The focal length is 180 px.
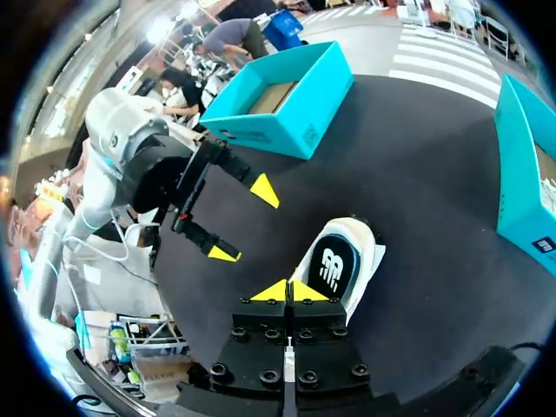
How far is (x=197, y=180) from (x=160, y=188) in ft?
0.174

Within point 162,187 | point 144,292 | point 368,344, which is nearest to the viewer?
point 162,187

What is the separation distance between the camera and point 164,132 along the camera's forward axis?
0.192m

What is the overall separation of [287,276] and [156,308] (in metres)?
0.777

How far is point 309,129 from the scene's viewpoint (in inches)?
13.43

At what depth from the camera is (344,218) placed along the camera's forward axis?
0.206m

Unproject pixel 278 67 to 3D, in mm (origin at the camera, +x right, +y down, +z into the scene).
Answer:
(-39, -484, 461)

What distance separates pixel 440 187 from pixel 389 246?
140mm

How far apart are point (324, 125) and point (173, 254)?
65.2 cm

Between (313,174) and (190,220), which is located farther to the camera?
(313,174)

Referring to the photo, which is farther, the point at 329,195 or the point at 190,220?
the point at 329,195

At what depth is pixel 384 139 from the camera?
31.0 cm

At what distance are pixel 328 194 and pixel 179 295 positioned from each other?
22.18 inches

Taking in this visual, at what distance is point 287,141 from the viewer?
1.126ft

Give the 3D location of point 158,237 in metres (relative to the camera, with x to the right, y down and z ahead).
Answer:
(-0.615, 0.111, 0.690)

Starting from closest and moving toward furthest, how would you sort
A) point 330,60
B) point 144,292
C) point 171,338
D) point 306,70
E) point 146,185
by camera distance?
point 146,185 → point 330,60 → point 306,70 → point 144,292 → point 171,338

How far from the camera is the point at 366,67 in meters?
0.402

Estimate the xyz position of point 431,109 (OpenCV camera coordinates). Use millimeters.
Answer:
(314, -234, 265)

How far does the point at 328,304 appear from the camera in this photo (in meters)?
0.080

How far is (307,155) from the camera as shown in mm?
371

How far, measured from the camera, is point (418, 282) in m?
0.215

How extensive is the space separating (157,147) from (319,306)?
0.191 metres

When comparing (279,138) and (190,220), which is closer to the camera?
(190,220)
